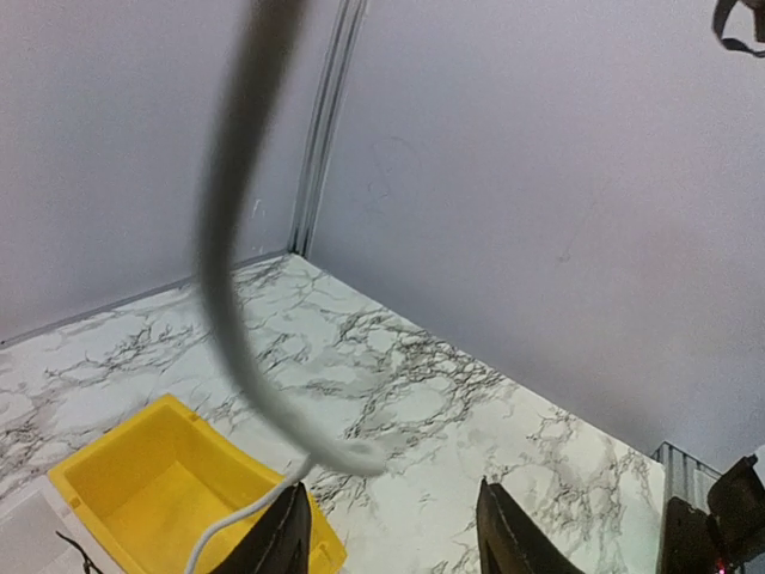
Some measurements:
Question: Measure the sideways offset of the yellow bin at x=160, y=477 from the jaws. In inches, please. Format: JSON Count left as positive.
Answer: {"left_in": 7.7}

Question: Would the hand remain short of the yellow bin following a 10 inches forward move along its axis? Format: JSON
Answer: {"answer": false}

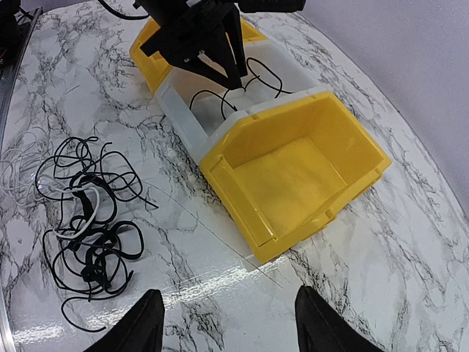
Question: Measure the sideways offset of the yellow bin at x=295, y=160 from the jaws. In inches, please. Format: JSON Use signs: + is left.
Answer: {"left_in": -3.4}

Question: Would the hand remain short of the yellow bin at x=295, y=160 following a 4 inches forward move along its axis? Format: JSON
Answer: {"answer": true}

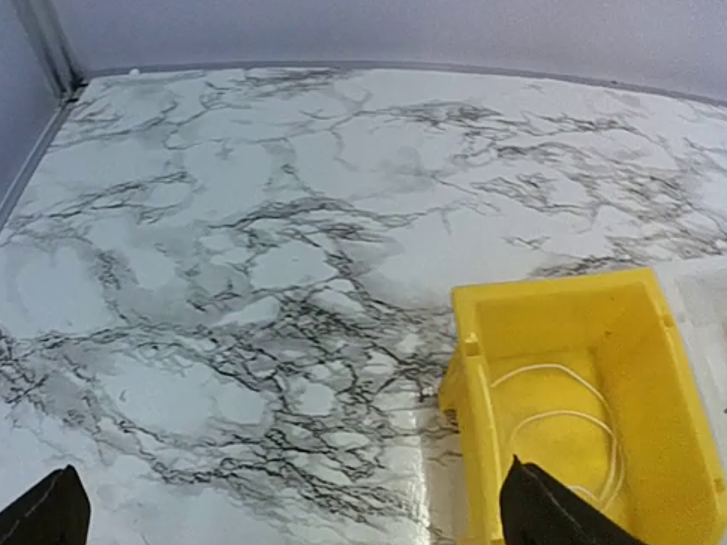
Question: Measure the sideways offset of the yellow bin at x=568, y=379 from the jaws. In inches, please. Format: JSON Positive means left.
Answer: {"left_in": -6.7}

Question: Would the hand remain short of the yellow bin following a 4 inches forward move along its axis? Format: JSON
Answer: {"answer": true}

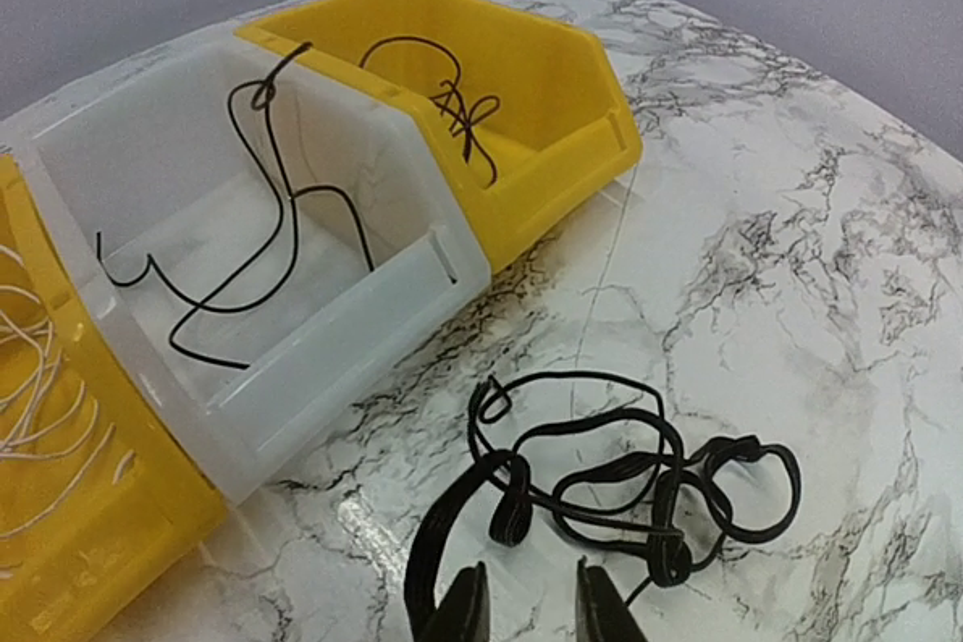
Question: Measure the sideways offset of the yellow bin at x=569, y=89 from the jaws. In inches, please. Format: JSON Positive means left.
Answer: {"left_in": -0.8}

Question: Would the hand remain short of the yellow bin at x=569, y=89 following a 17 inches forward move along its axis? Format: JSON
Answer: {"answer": false}

